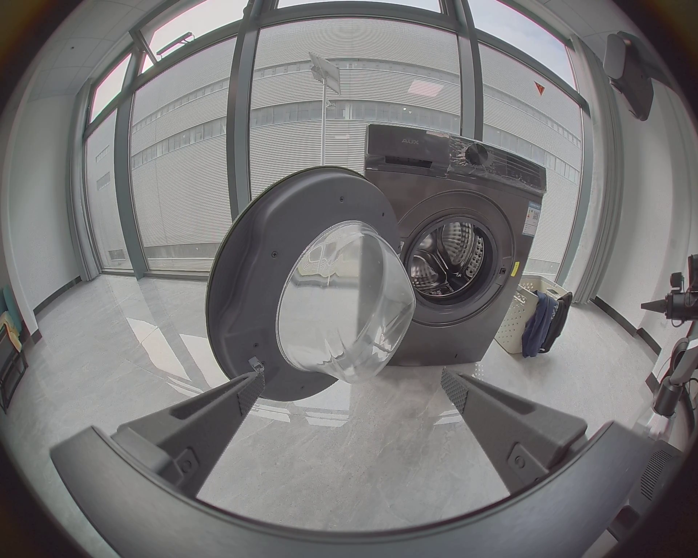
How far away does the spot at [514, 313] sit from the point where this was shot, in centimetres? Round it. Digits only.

73

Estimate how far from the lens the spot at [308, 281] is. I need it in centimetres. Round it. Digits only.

25

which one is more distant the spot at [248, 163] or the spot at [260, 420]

spot at [248, 163]

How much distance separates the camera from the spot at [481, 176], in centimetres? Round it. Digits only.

40

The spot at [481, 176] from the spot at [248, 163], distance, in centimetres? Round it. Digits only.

132

